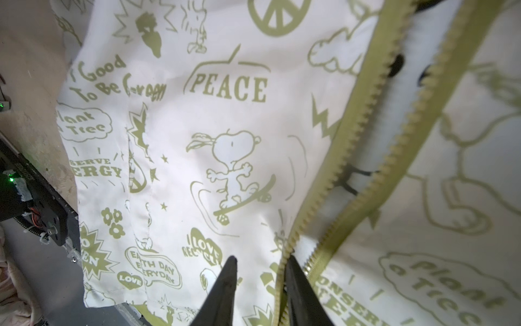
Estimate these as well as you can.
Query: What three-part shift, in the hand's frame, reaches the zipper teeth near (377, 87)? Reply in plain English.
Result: Reaching the zipper teeth near (377, 87) means the fingers travel 46 millimetres to the right, 80 millimetres up and 15 millimetres forward.
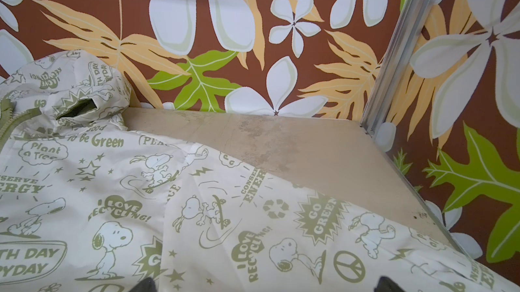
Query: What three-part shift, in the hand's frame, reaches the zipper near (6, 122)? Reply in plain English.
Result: Reaching the zipper near (6, 122) means the fingers travel 334 millimetres to the left, 8 millimetres up and 209 millimetres forward.
